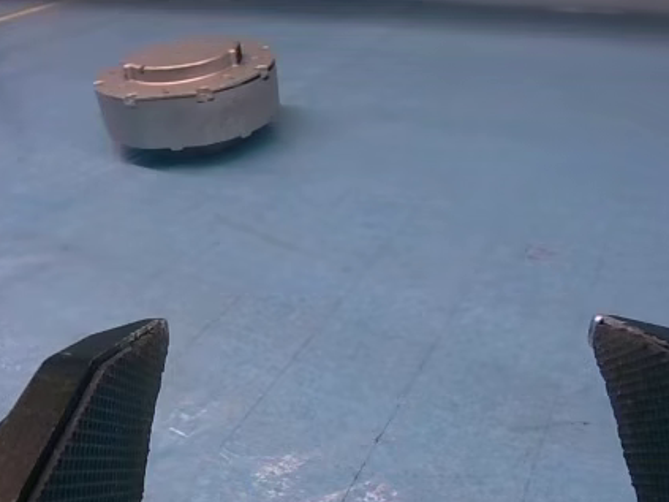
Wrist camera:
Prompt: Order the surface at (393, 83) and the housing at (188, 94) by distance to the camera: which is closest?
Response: That would be the housing at (188, 94).

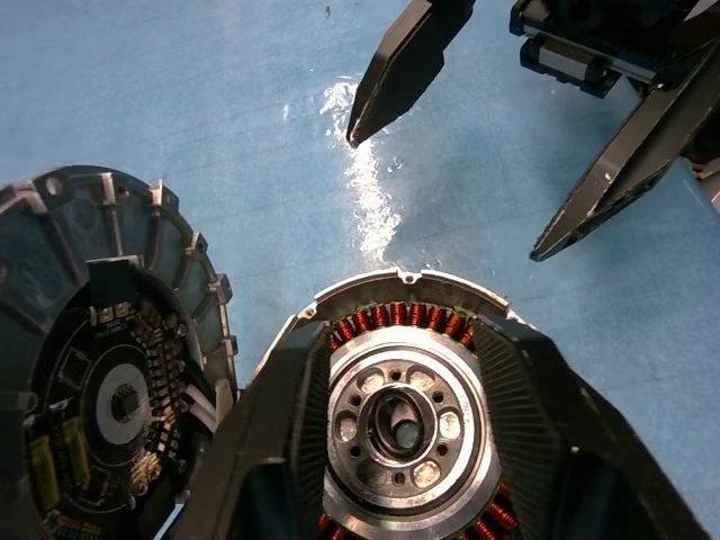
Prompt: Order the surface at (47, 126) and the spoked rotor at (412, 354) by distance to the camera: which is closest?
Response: That would be the spoked rotor at (412, 354).

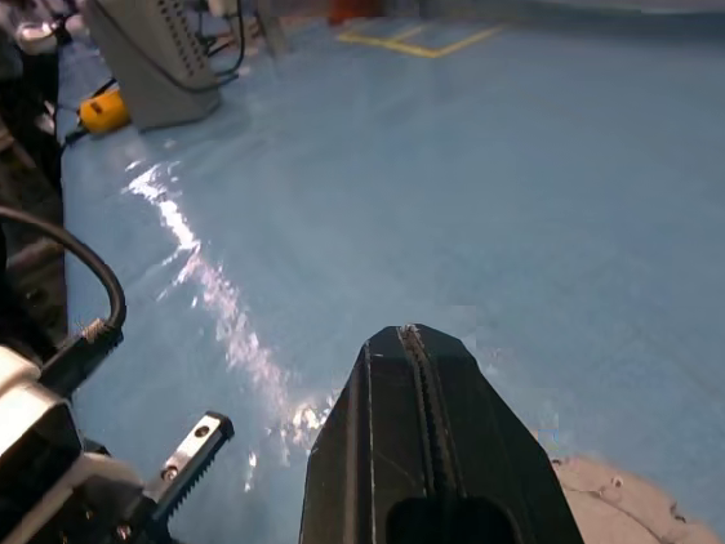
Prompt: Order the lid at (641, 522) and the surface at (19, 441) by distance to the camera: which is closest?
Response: That would be the surface at (19, 441).

